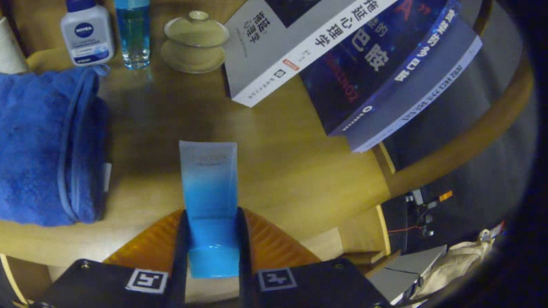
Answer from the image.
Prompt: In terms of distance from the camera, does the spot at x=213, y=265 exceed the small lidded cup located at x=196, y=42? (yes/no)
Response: No

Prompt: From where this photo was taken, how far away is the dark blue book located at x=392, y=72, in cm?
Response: 19.2

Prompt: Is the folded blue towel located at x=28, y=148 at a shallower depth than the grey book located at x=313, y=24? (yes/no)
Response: Yes

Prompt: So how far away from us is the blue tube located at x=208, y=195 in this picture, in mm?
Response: 144

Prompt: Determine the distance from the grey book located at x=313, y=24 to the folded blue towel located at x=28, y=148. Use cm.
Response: 28.2

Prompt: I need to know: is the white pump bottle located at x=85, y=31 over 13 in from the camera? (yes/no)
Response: No

